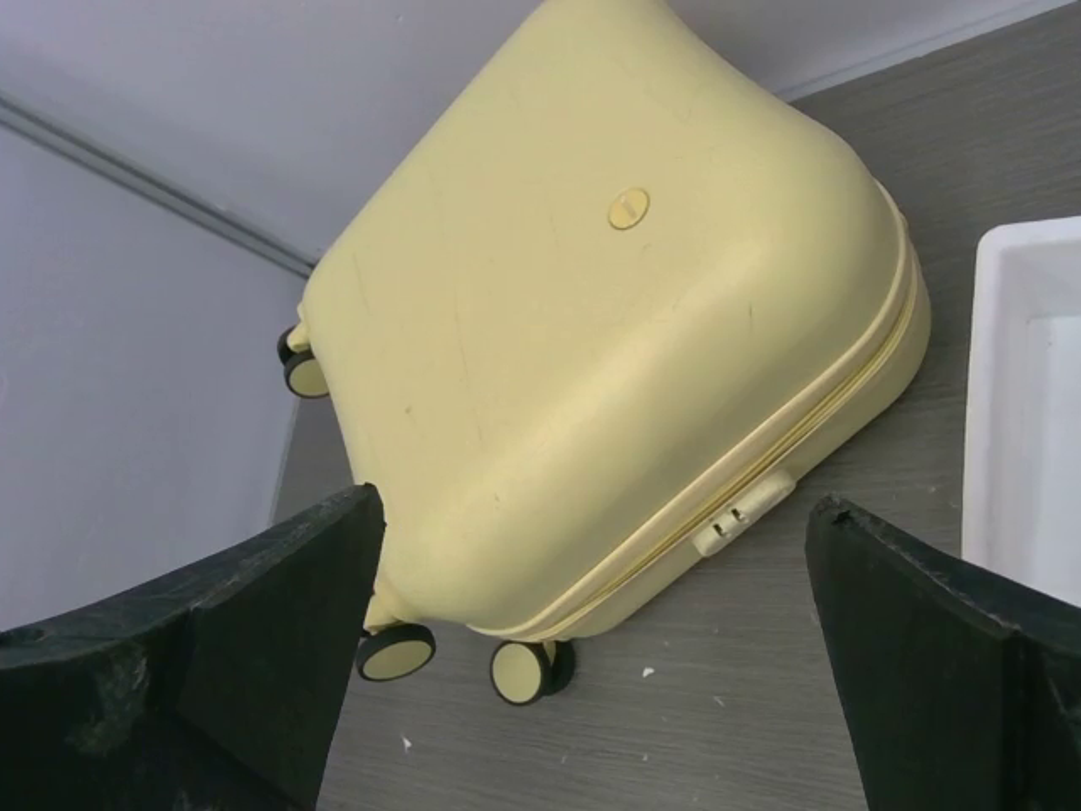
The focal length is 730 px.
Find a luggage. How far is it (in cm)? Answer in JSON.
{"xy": [612, 311], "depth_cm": 40.3}
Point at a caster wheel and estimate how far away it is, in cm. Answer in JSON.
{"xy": [397, 649], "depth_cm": 48.5}
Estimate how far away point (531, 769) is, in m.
0.616
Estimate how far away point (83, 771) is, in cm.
6.4
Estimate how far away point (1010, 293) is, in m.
0.264
